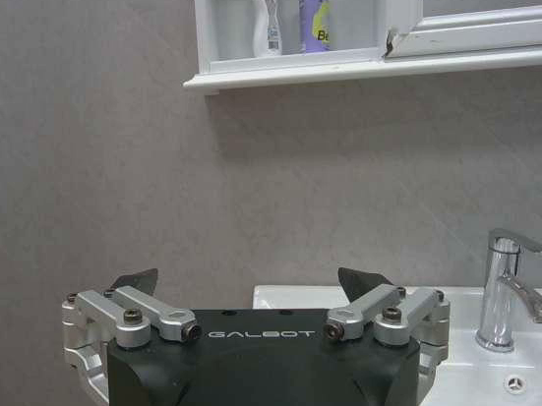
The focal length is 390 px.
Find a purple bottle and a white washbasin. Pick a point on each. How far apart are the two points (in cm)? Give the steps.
Purple bottle: at (313, 2), depth: about 57.5 cm
White washbasin: at (479, 382), depth: about 56.7 cm
Offset across the image: about 62.1 cm
Depth offset = 57.5 - 56.7 = 0.8 cm
Total distance = sqrt(offset across the image^2 + depth offset^2) = sqrt(62.1^2 + 0.8^2) = 62.1 cm
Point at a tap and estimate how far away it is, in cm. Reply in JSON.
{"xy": [506, 245], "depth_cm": 56.1}
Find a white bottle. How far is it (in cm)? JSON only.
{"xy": [268, 36], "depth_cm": 59.5}
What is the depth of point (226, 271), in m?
0.75
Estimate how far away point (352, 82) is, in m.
0.65
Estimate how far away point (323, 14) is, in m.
0.58
